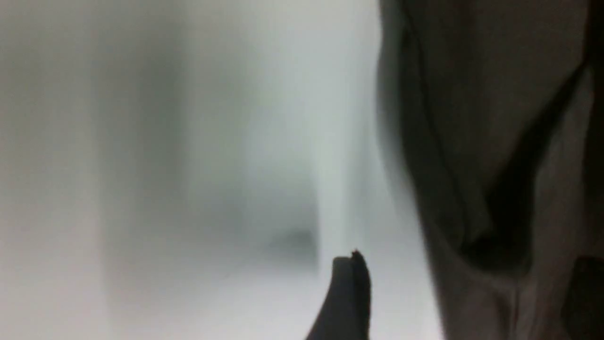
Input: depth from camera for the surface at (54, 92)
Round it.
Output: About 12 cm from the camera.
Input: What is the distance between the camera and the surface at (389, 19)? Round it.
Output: Depth: 15 cm.
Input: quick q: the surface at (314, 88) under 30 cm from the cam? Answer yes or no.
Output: Yes.
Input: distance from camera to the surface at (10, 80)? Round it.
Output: 12 cm from the camera.
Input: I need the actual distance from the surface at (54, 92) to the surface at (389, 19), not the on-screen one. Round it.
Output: Roughly 11 cm.
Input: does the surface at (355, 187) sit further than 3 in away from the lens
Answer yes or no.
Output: Yes.
